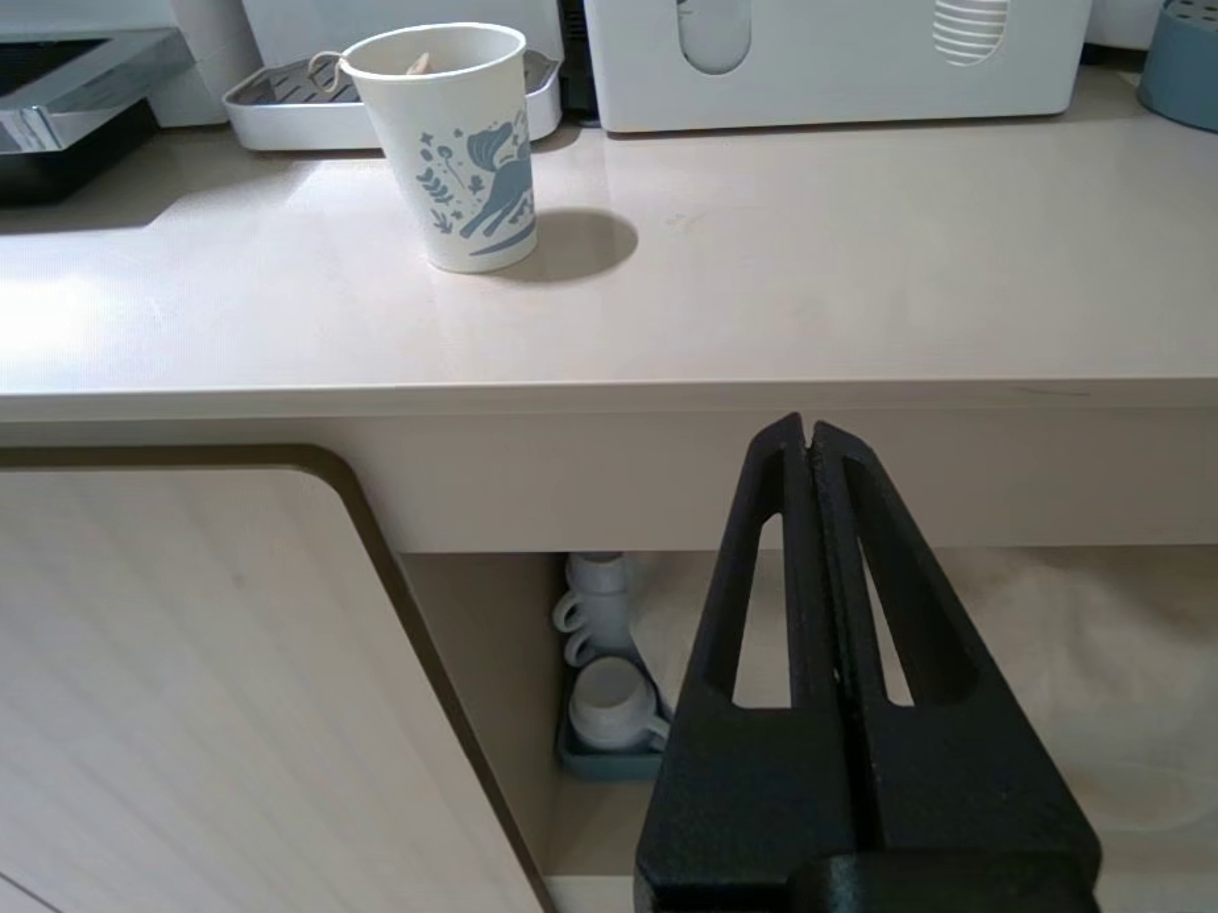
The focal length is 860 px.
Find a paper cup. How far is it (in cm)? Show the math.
Position in the image: (448, 113)
Opposite edges: (383, 152), (529, 144)
Apparent span = sqrt((529 - 383)^2 + (152 - 144)^2) = 146 px
True span: about 6.0 cm
Distance = focal length * true span / apparent span = 860 * 6.0 / 146 = 35.3 cm
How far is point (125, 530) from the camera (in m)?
0.388
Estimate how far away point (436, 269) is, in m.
0.405
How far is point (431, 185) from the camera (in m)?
0.365
